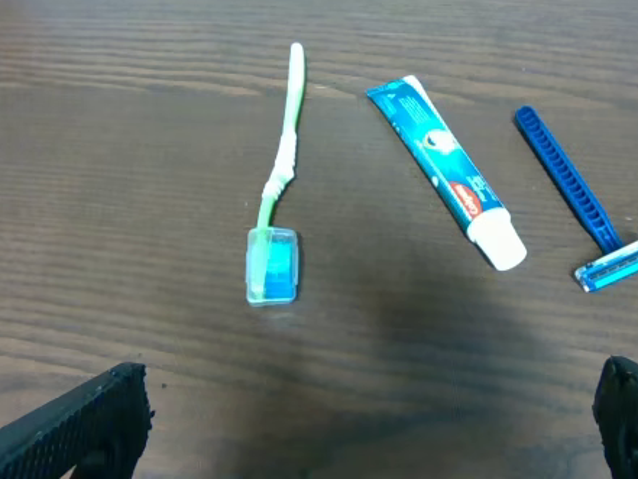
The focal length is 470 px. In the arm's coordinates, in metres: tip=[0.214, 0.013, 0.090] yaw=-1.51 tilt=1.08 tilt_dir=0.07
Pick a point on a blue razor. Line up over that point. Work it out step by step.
Blue razor: pixel (630, 259)
Spot straight below the gripper: (359, 465)
Error right in the image: about 0.123 m
Error up in the image: about 0.084 m
Image right, in the arm's axes = (cos(yaw), sin(yaw)) = (cos(-1.51), sin(-1.51)) = (0.061, -0.998)
Image up, in the arm's axes = (-sin(yaw), cos(yaw)) = (0.998, 0.061)
Move = error right * image right + error up * image up = 0.123 * (0.061, -0.998) + 0.084 * (0.998, 0.061) = (0.091, -0.118) m
Target = tip + move = (0.214, 0.013) + (0.091, -0.118) = (0.305, -0.105) m
Distance to move = sqrt(0.091^2 + (-0.118)^2) = 0.149 m
Lined up to begin with (within 0.02 m)? 0.149 >= 0.02, so no
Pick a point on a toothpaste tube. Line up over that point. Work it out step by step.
Toothpaste tube: pixel (402, 100)
Spot straight below the gripper: (359, 465)
Error right in the image: about 0.022 m
Error up in the image: about 0.185 m
Image right, in the arm's axes = (cos(yaw), sin(yaw)) = (cos(-1.51), sin(-1.51)) = (0.061, -0.998)
Image up, in the arm's axes = (-sin(yaw), cos(yaw)) = (0.998, 0.061)
Move = error right * image right + error up * image up = 0.022 * (0.061, -0.998) + 0.185 * (0.998, 0.061) = (0.186, -0.011) m
Target = tip + move = (0.214, 0.013) + (0.186, -0.011) = (0.400, 0.002) m
Distance to move = sqrt(0.186^2 + (-0.011)^2) = 0.186 m
Lined up to begin with (within 0.02 m)? 0.186 >= 0.02, so no
